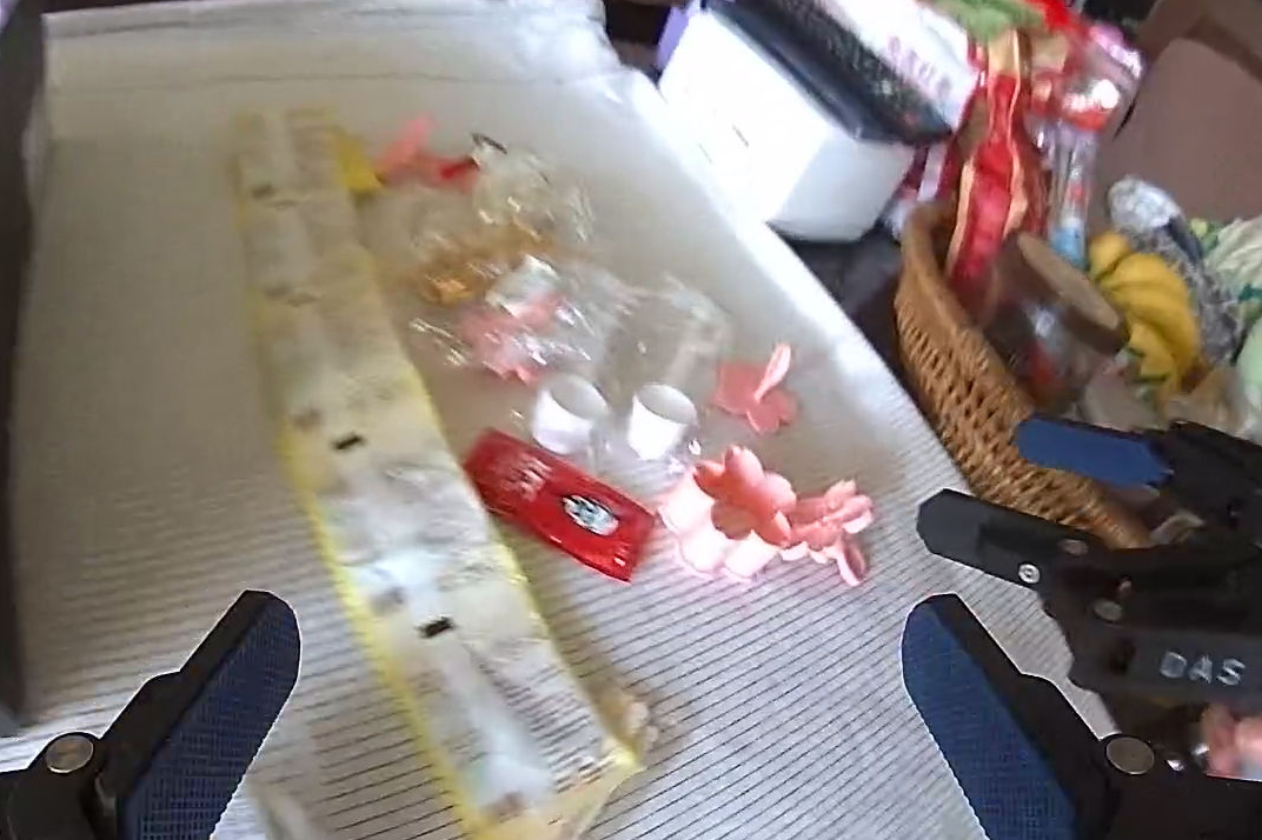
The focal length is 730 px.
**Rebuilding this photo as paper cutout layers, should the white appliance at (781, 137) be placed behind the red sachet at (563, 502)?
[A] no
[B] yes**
[B] yes

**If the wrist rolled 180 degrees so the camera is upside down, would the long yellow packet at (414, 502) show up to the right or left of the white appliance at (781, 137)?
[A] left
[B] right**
[B] right

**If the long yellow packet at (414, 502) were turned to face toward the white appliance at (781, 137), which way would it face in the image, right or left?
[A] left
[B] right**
[B] right

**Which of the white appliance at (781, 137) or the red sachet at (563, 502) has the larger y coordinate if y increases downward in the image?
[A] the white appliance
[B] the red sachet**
[B] the red sachet

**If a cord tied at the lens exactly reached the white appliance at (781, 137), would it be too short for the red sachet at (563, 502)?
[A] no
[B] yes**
[A] no

